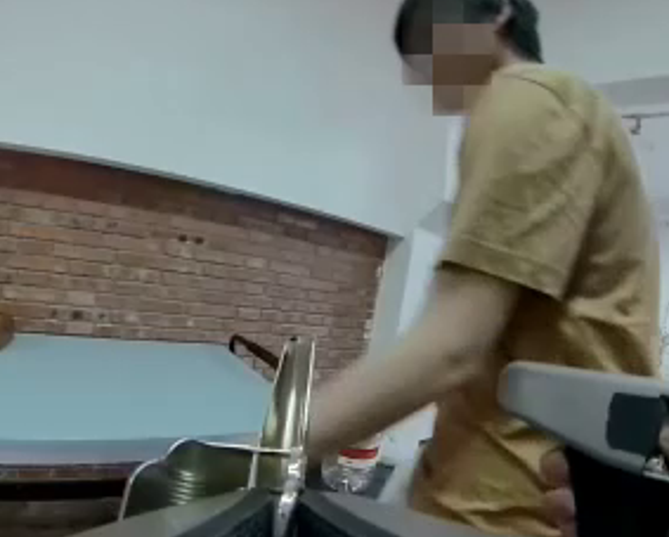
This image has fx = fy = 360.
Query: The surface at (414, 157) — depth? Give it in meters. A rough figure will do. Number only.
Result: 1.95
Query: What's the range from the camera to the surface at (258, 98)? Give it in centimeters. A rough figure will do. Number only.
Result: 139
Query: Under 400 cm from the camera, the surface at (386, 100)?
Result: yep
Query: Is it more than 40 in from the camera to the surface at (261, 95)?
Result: yep
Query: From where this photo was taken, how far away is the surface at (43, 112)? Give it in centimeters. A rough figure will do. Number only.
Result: 92
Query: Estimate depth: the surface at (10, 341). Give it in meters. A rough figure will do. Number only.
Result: 0.86
